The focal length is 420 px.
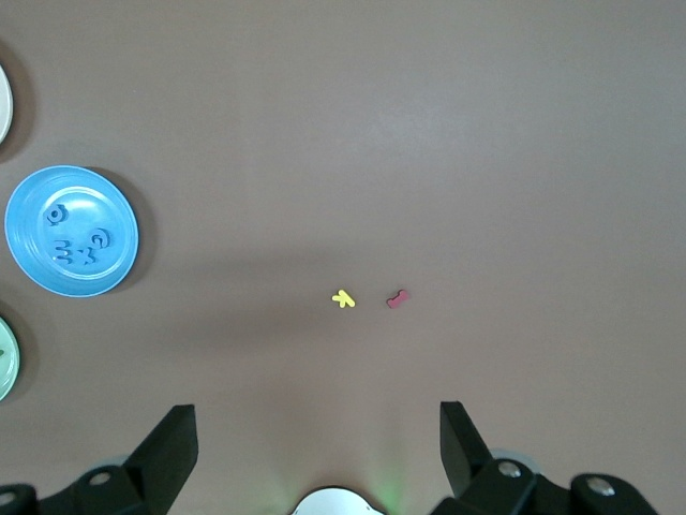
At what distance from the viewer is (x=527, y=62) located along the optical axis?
0.59 meters

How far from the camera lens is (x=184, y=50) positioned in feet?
1.94

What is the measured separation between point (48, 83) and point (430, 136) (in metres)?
0.56

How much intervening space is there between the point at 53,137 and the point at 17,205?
0.371 feet

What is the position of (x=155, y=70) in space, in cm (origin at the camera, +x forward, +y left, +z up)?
(59.5, 27.4, 27.3)

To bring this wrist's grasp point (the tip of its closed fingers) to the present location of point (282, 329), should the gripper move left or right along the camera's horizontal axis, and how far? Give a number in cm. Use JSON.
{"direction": "left", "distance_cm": 9.0}

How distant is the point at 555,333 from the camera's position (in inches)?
26.27

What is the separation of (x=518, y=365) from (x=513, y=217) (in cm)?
24.4

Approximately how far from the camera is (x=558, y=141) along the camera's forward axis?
611mm

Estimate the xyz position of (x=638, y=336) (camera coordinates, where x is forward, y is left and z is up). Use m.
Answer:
(0.667, -0.476, -0.125)

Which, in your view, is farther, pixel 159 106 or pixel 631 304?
pixel 631 304

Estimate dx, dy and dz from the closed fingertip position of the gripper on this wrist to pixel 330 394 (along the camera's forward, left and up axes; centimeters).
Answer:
(52.5, 1.4, -16.4)

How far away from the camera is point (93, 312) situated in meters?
0.66

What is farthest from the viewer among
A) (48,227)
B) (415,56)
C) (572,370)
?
(572,370)

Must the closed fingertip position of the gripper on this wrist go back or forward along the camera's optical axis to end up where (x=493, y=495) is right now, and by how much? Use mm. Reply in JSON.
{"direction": "back", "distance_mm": 69}

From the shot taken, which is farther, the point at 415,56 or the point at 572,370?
the point at 572,370

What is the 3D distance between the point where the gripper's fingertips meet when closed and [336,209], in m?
0.49

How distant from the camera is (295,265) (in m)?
0.65

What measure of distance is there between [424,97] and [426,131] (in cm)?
4.8

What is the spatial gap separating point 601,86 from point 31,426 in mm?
1061

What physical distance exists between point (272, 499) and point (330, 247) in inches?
18.20

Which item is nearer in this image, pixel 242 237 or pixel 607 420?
pixel 242 237

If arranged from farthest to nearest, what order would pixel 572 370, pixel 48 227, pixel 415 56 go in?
1. pixel 572 370
2. pixel 48 227
3. pixel 415 56

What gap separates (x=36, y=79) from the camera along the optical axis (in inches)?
23.55

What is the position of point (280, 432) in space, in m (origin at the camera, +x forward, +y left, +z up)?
(0.702, 0.111, -0.295)

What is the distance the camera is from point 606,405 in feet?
2.27

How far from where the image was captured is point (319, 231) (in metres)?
0.64
